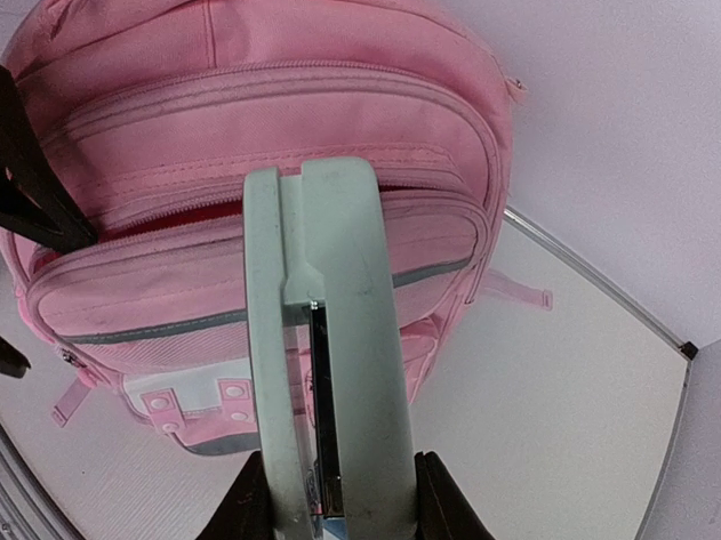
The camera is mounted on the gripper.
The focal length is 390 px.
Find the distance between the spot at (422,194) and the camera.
The camera sees the spot at (422,194) at a depth of 151 millimeters.

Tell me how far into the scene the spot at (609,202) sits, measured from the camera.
The spot at (609,202) has a depth from the camera of 490 millimeters.

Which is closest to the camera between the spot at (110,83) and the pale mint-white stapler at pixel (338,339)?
Of the spot at (110,83) and the pale mint-white stapler at pixel (338,339), nearest the camera position is the pale mint-white stapler at pixel (338,339).

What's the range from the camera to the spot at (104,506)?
Seen from the camera, the spot at (104,506) lies at a depth of 324 millimeters.

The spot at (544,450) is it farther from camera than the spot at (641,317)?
no

